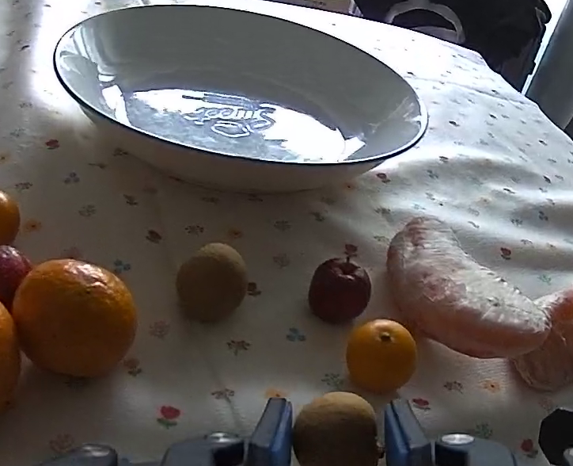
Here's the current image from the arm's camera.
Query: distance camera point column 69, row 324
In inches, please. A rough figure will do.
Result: about 6 inches
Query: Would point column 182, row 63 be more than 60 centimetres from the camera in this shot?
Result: no
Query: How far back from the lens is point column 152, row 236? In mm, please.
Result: about 244 millimetres
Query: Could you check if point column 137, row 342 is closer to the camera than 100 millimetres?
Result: no
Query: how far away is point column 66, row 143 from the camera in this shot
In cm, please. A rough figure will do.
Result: about 28 centimetres
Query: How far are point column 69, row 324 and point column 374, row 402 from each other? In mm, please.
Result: about 108 millimetres
